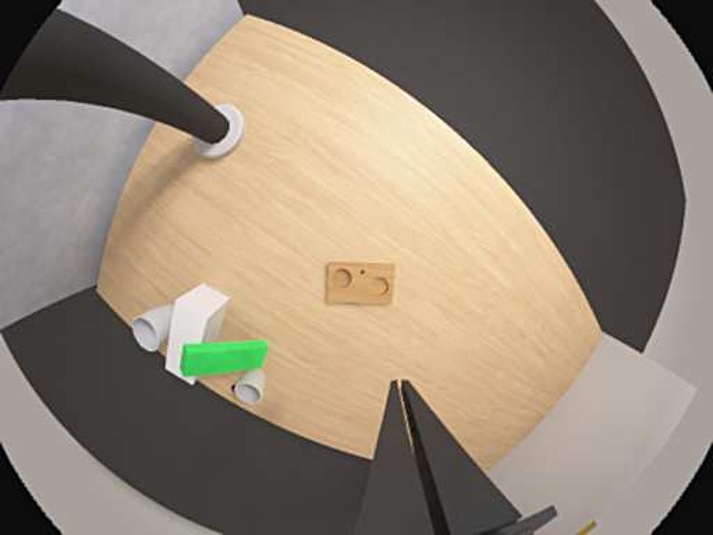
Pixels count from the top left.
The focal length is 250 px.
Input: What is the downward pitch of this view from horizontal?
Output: approx. 77°
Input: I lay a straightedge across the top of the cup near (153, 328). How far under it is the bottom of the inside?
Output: approx. 3 inches
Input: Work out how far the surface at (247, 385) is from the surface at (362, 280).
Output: approx. 12 inches
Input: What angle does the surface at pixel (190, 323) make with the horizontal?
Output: approx. 0°
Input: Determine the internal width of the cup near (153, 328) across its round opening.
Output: approx. 2 inches
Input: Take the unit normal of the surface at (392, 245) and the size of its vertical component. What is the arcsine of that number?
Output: approx. 90°
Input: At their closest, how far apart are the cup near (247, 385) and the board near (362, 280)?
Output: approx. 7 inches
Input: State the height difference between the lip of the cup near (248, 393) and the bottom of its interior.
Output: approx. 2 inches
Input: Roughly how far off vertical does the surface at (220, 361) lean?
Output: approx. 43°
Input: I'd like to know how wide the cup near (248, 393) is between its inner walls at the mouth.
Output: approx. 2 inches
